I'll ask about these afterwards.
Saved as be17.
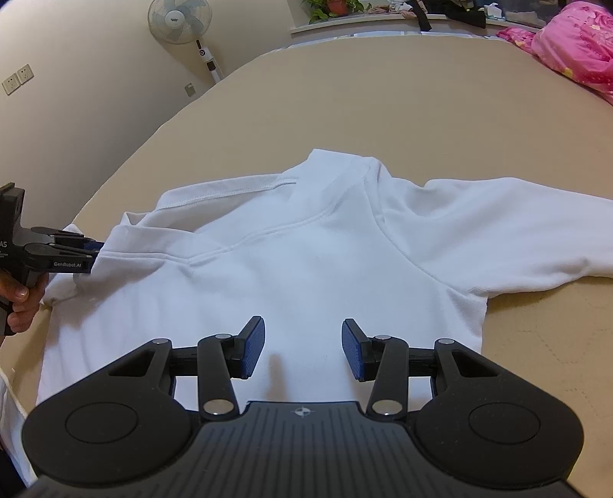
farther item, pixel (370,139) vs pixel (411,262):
Pixel (370,139)
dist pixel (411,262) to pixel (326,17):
2115 millimetres
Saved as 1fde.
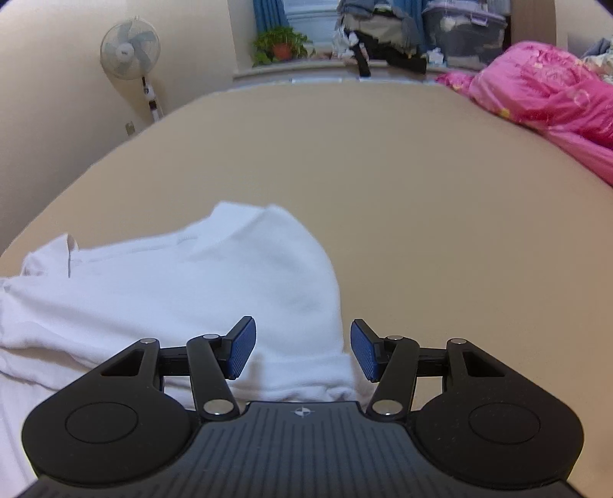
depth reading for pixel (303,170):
409 millimetres
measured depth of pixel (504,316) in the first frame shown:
173 millimetres
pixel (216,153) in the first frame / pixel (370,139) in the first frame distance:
263 millimetres
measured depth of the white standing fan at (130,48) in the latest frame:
1139 millimetres
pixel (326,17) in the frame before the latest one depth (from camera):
1482 millimetres
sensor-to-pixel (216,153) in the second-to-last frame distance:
459 millimetres
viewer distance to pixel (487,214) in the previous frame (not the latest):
207 millimetres
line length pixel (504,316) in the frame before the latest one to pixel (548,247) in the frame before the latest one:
77 millimetres
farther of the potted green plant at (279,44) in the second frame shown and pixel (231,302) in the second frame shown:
The potted green plant at (279,44) in the second frame shown
